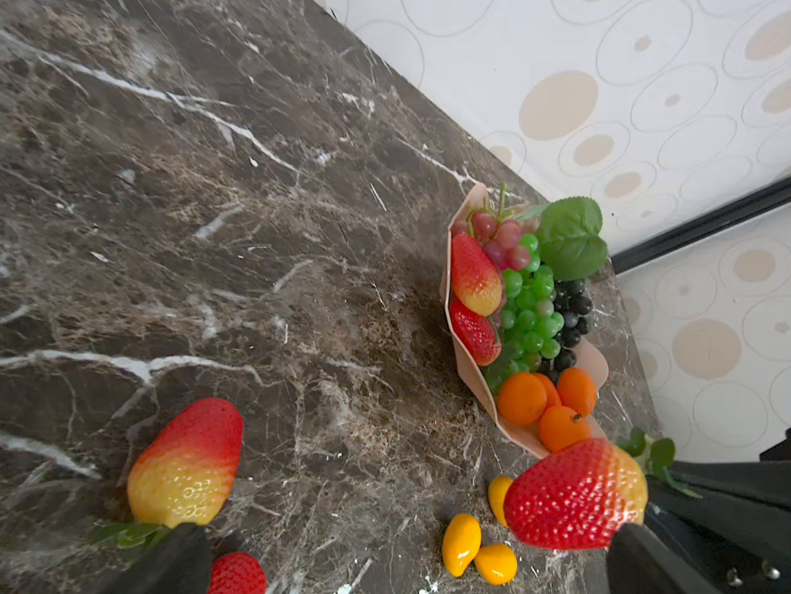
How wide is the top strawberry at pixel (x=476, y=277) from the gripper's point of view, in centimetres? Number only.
3.4
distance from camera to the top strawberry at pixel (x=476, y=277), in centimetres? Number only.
29.8
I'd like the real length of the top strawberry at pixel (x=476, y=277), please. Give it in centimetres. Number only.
5.5
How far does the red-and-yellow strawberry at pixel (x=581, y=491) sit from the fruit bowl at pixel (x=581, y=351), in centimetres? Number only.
31.3
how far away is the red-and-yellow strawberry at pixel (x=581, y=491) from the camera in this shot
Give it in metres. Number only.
0.164
